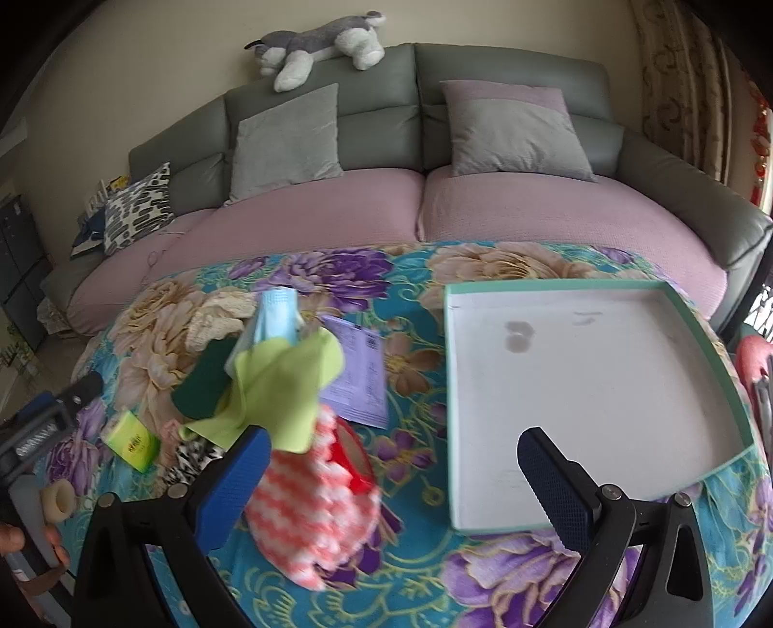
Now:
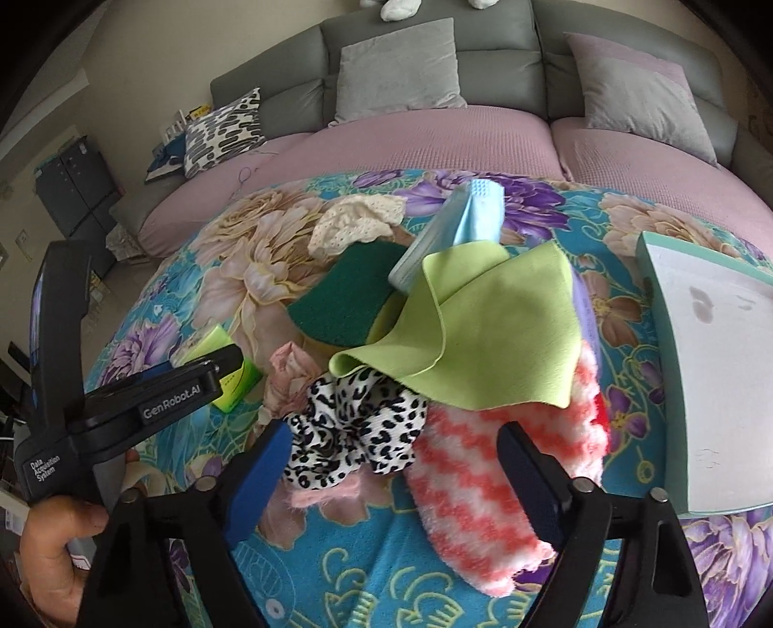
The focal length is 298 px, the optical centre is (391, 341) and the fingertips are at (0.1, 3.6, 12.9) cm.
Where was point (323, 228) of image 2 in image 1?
[195, 326]
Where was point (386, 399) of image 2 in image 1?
[207, 451]
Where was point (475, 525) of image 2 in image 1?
[277, 534]
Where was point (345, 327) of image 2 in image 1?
[201, 406]
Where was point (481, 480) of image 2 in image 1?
[279, 504]
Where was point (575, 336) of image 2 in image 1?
[312, 402]
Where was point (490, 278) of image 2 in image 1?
[276, 366]
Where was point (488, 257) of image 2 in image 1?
[276, 350]
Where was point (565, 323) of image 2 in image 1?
[307, 394]
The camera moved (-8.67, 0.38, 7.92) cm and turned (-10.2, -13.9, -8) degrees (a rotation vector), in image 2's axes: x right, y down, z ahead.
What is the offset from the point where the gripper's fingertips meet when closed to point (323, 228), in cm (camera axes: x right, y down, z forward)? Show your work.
Match in image 1: (195, 326)
Lens distortion: too large to triangulate
Estimated depth ≈ 26.3 cm
Right of the camera ≈ -6.5 cm
Down from the camera ≈ -10.7 cm
From the fingertips = (right, down, depth) - fingertips = (-6.5, -10.7, 26.3) - (0.1, 3.6, 12.9) = (-6.6, -14.3, 13.4) cm
Between the fingers? no
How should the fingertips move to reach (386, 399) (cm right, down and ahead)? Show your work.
Match in image 1: (207, 451)
Lens distortion: too large to triangulate
Estimated depth ≈ 12.8 cm
Right of the camera = (x - centre x) × depth / focal length = (386 - 391) × 12.8 / 298 = -0.2 cm
Down from the camera = (y - centre y) × depth / focal length = (399 - 341) × 12.8 / 298 = 2.5 cm
From the fingertips = (right, down, depth) - fingertips = (-0.2, 2.5, 12.8) - (0.1, 3.6, 12.9) = (-0.3, -1.1, -0.1) cm
Between the fingers? maybe
